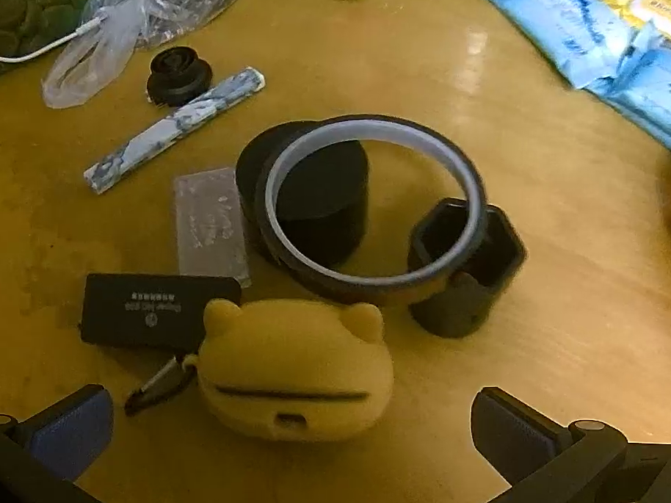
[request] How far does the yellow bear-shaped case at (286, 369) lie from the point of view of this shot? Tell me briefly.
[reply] The estimated depth of the yellow bear-shaped case at (286, 369) from the camera is 18.2 centimeters.
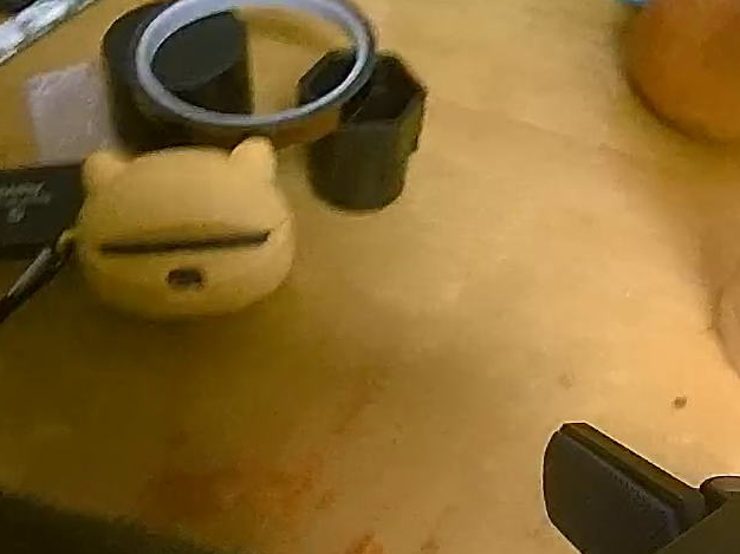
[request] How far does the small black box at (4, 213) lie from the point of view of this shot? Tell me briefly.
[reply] The estimated depth of the small black box at (4, 213) from the camera is 31.3 centimeters.
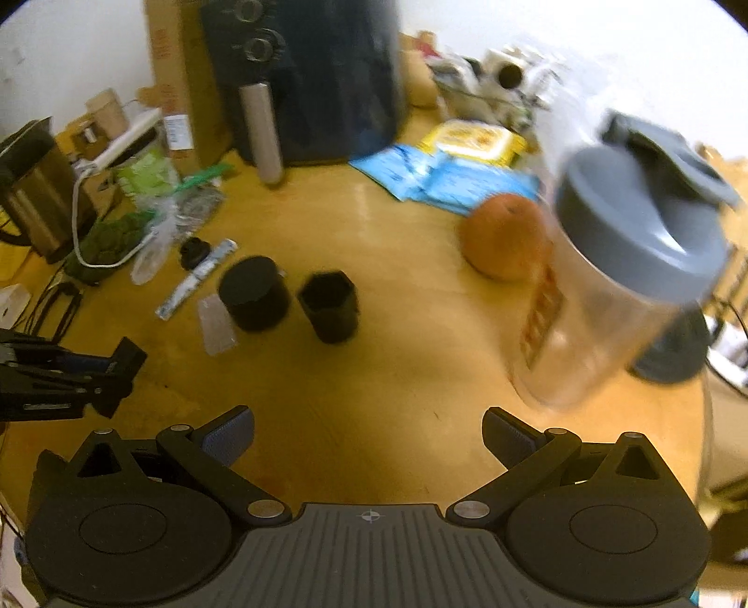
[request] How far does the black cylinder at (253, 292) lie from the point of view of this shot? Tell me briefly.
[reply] The estimated depth of the black cylinder at (253, 292) from the camera is 27.7 centimeters.
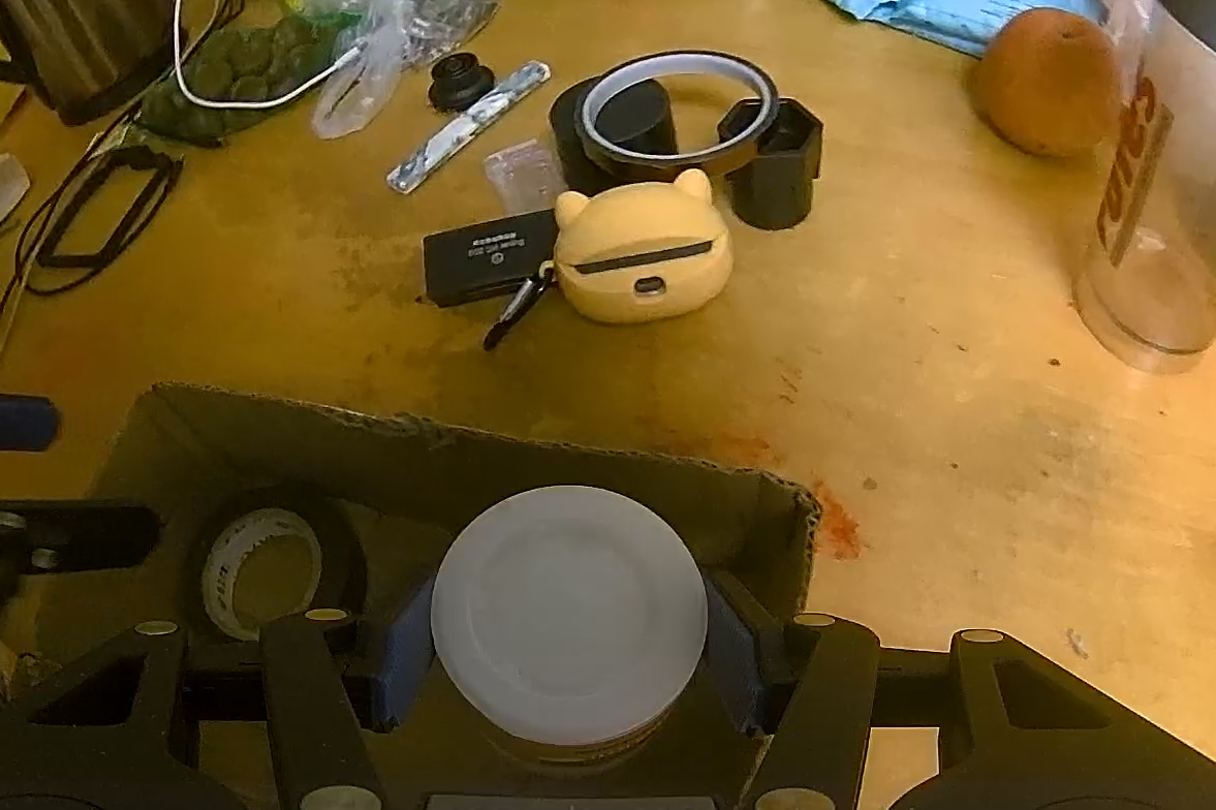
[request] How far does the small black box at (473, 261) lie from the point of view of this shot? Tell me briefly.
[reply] The estimated depth of the small black box at (473, 261) from the camera is 33.7 centimeters.
